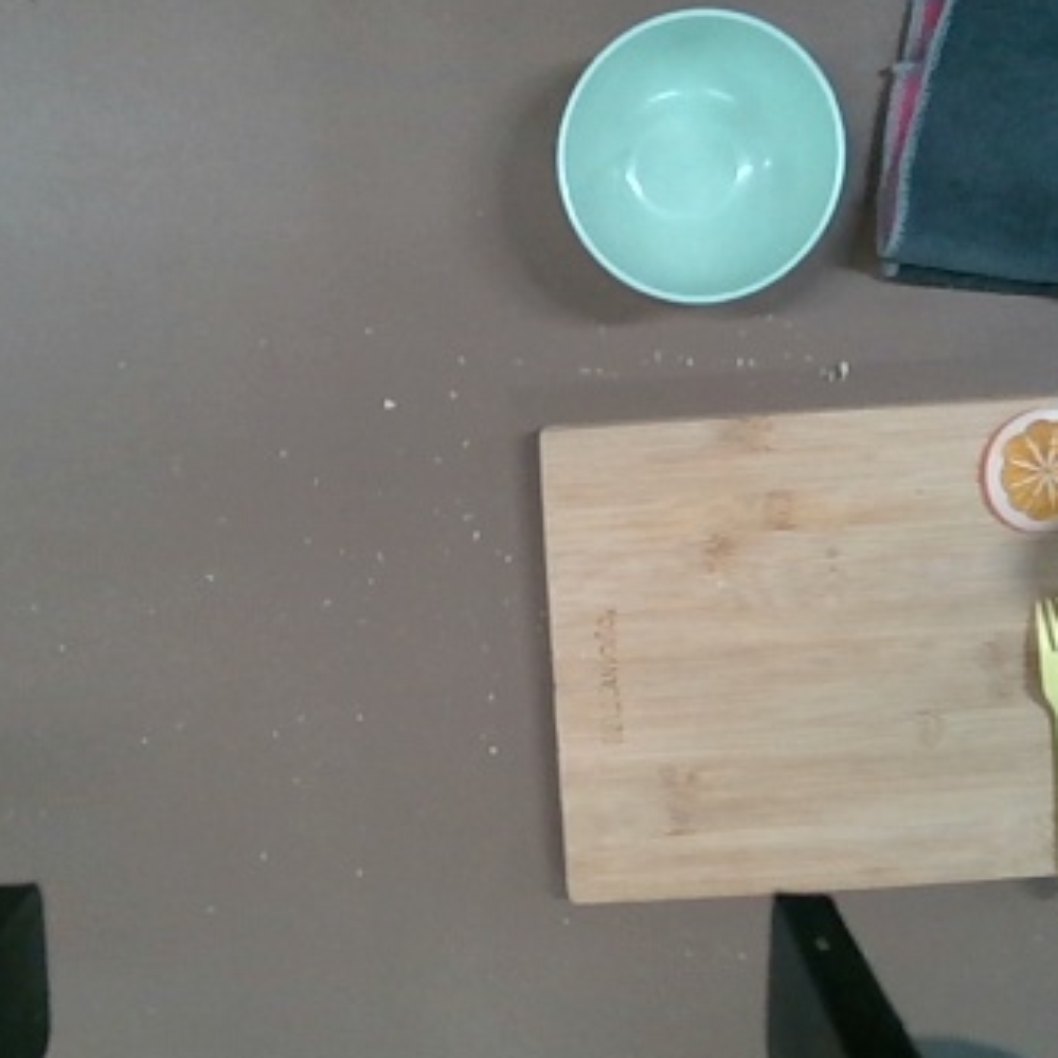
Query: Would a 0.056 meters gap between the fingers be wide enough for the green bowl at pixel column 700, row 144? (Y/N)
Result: N
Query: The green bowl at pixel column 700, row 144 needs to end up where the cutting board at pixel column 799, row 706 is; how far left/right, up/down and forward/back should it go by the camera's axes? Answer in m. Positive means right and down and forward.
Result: [0.054, 0.259, 0.039]
